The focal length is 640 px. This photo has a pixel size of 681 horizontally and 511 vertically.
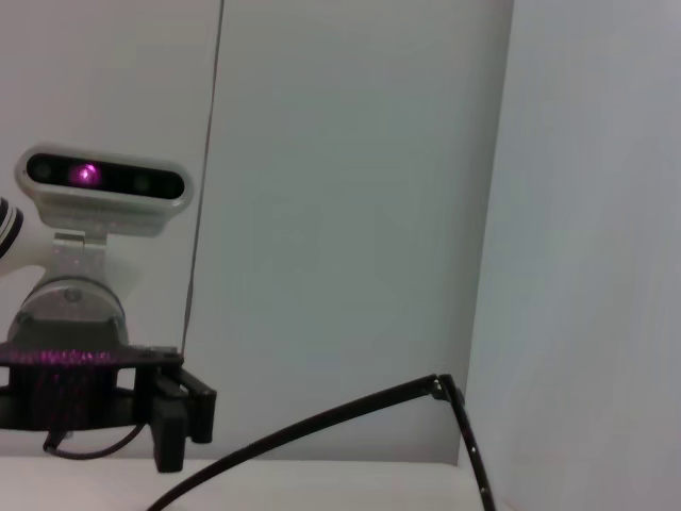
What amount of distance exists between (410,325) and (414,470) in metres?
0.200

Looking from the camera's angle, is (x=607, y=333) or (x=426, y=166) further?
(x=426, y=166)

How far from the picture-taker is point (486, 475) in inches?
33.47

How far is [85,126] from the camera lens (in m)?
0.738

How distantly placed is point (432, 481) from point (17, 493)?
0.498m

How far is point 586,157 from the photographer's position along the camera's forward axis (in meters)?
0.727

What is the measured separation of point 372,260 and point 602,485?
38.6cm

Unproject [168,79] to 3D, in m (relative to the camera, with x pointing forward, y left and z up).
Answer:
(0.761, 0.210, 0.209)

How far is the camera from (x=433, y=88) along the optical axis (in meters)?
0.872

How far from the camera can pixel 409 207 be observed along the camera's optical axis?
88.4 centimetres

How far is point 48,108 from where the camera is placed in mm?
723

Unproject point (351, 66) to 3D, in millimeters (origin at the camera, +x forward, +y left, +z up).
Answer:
(832, -5, 246)

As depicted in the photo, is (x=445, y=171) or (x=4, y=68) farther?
(x=445, y=171)

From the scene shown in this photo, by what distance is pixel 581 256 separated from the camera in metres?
0.719

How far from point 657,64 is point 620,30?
0.245 ft

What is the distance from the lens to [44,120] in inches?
28.48

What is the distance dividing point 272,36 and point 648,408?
0.585 metres

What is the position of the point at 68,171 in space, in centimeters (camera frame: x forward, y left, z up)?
(27.9, 12.0, 3.7)

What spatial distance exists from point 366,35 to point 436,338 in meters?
0.423

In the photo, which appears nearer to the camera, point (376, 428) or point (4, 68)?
point (4, 68)

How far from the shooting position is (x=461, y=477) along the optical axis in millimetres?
896
